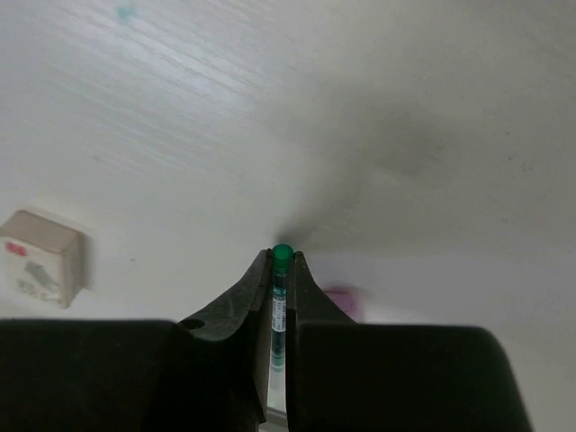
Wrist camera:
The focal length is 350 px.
- dist pixel 265,80 to the thin green-tipped pen near 283,256 (mm): 65
- camera range to pixel 414,104 (mm): 105
- pixel 254,70 depth value (mm): 105
- the thin green-tipped pen near 283,256 z-depth (mm): 138
- depth reading for pixel 110,115 (mm): 123
- closer to camera (pixel 452,279 vs pixel 265,80): pixel 265,80
- which farther pixel 407,123 or pixel 121,302: pixel 121,302
- pixel 121,302 distance from pixel 254,70 (mm): 173
